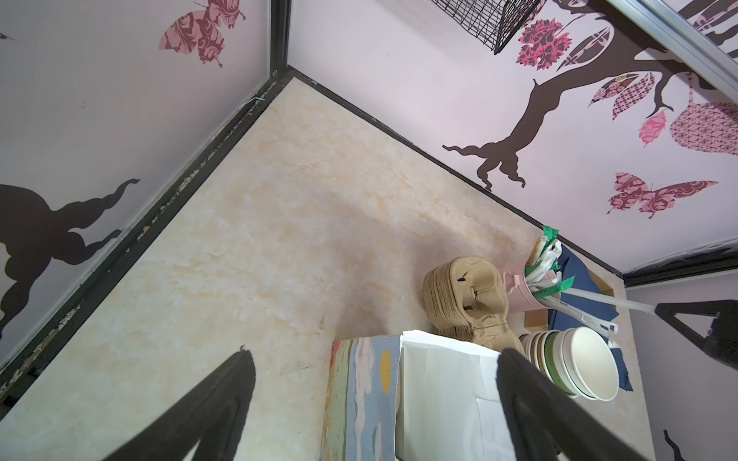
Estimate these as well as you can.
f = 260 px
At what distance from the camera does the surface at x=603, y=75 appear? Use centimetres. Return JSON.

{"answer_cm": 47.6}

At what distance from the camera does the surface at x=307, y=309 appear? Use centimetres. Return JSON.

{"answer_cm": 44.0}

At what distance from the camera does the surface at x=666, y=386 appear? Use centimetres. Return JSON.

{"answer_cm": 67.9}

